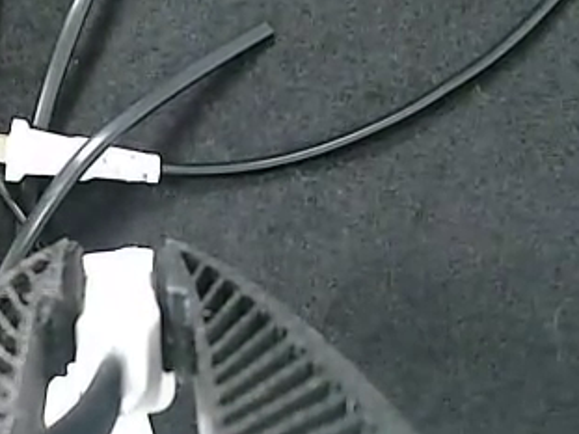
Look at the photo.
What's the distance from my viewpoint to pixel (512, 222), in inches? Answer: Approximately 8.6 inches.
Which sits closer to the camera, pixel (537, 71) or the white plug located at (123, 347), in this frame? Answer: The white plug located at (123, 347).
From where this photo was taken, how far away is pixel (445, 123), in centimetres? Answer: The camera is 22.5 centimetres from pixel (445, 123).
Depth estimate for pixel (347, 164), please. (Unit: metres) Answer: Looks like 0.220 metres.
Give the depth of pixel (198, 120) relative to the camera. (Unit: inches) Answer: The camera is 8.7 inches from pixel (198, 120).
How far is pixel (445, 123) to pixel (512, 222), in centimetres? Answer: I get 3.0 centimetres.
